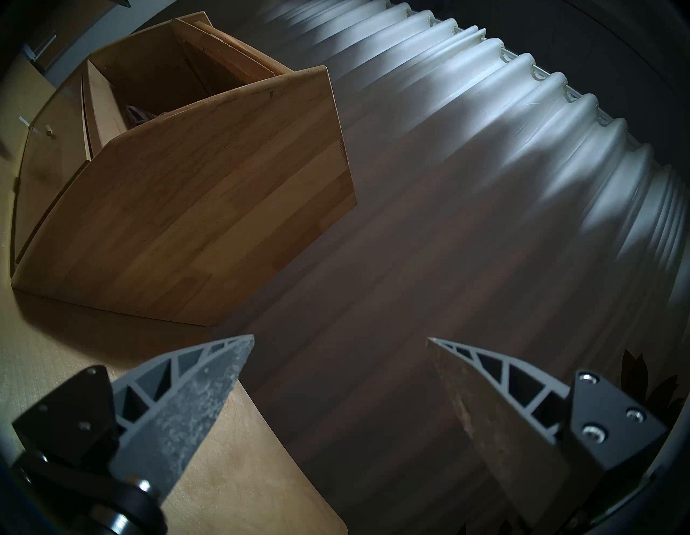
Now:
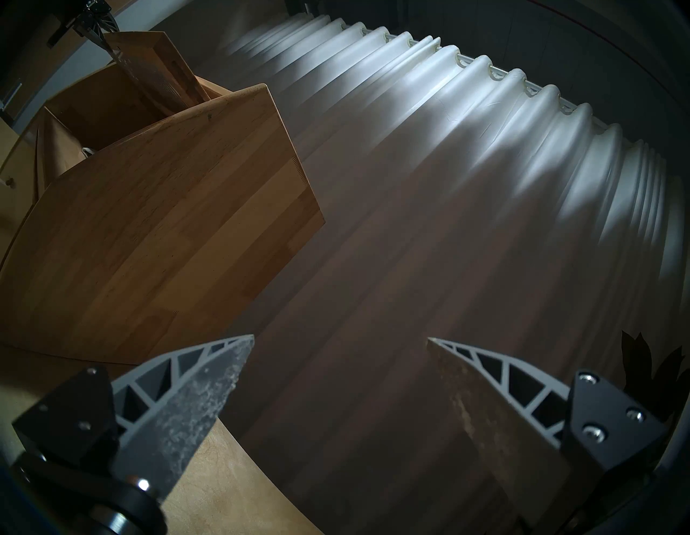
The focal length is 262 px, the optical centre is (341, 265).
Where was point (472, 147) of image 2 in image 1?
[505, 144]
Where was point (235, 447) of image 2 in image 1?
[250, 406]
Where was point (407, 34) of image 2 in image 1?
[452, 20]
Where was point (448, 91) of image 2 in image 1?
[488, 84]
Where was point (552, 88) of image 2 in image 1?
[591, 97]
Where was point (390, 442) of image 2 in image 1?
[386, 421]
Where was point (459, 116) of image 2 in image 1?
[496, 111]
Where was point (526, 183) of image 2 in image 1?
[555, 189]
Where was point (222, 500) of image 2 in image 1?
[236, 455]
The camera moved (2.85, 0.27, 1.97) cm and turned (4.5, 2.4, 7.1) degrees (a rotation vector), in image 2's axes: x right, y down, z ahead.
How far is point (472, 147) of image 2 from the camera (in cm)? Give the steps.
Match in image 1: (505, 144)
Lens distortion: too large to triangulate
Estimated depth ~ 121.2 cm
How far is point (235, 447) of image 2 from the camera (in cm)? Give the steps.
Match in image 1: (250, 406)
Lens distortion: too large to triangulate
Estimated depth ~ 37.6 cm
